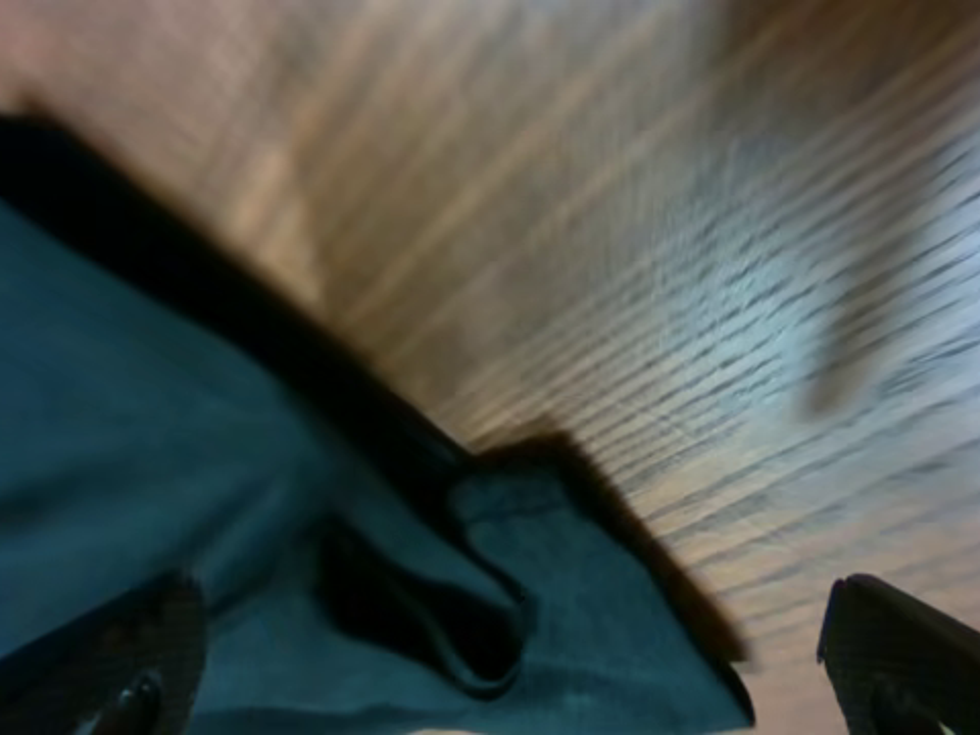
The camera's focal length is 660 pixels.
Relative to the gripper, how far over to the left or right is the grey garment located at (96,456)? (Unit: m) 0.094 meters left or so.
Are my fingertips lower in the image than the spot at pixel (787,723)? No.
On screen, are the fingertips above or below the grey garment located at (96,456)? In the photo, the fingertips are below the grey garment located at (96,456).
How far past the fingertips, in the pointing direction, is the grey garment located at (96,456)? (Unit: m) 0.053 meters.
